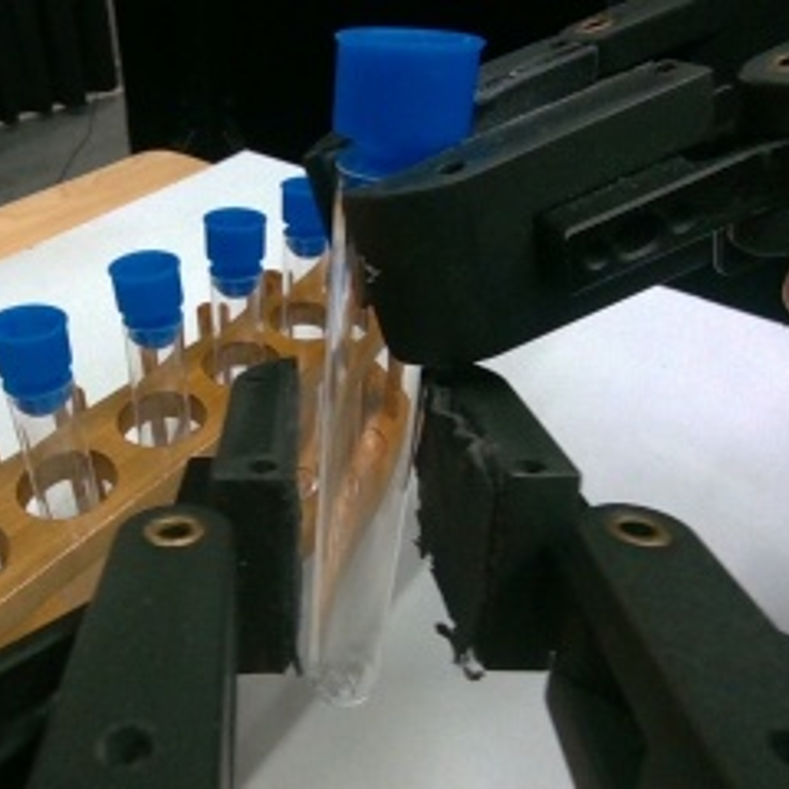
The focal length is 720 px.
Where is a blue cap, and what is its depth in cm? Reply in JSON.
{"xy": [406, 67], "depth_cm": 7.9}
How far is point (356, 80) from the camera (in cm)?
8.2
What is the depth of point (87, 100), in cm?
243.8
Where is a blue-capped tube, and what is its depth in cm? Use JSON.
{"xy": [149, 290], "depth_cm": 16.1}
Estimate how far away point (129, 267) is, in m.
0.165
